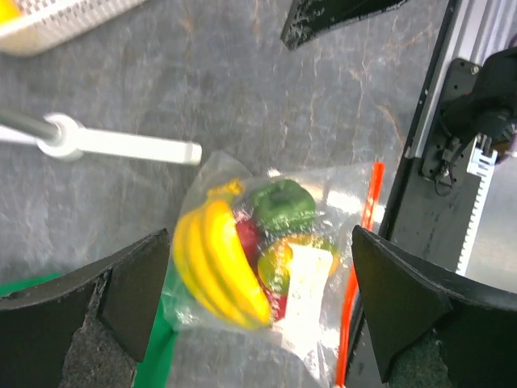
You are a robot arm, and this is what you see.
the white basket seen at (49, 23) side relative to gripper (left/right) - left
lateral gap from the gripper to the green pepper seen at (284, 206) - right 27 mm
TCP advance needed to reach the white basket seen at (49, 23) - 329 mm
